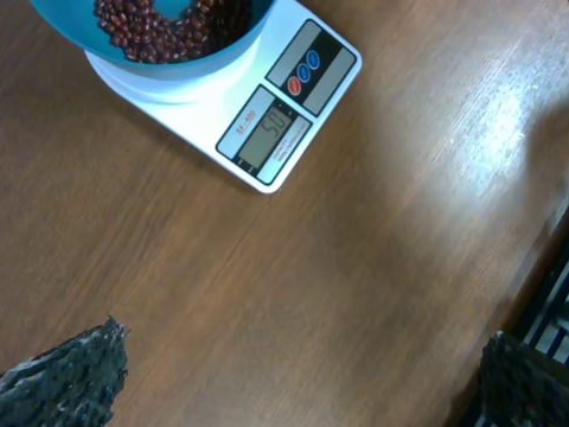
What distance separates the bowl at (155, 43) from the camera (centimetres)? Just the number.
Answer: 30
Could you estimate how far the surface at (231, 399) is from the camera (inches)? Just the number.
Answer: 13
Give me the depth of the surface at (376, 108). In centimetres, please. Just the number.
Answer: 35
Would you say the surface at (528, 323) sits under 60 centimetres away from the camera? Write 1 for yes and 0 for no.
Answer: 1
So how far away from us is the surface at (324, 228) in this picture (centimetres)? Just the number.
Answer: 34
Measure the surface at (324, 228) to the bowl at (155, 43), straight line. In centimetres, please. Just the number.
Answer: 20
